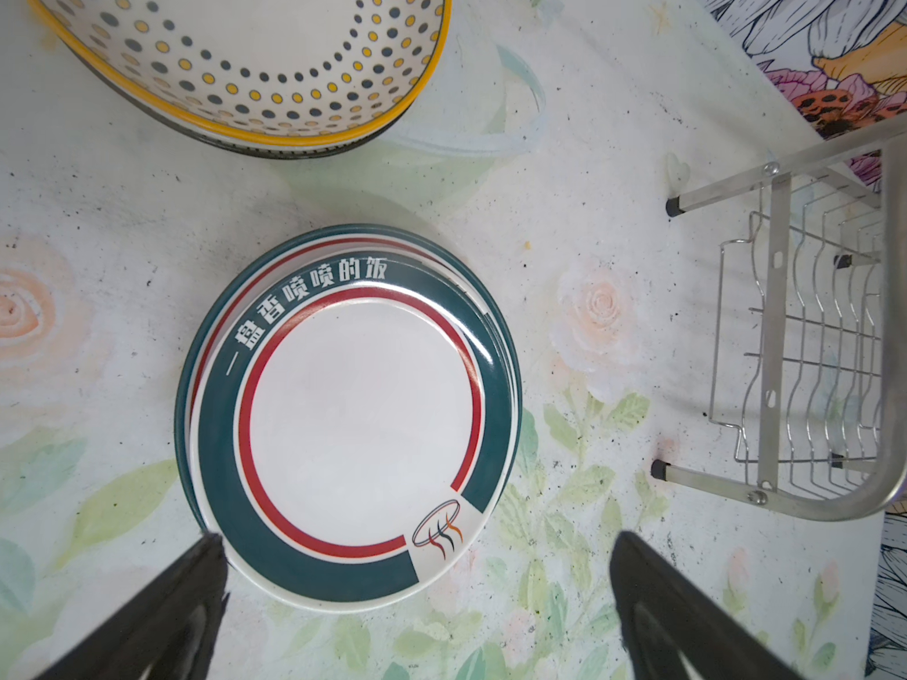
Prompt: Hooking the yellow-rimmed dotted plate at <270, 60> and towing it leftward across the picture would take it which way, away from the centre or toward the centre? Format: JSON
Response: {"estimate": "away from the centre"}

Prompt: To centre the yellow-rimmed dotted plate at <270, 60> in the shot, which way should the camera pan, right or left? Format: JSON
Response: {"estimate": "left"}

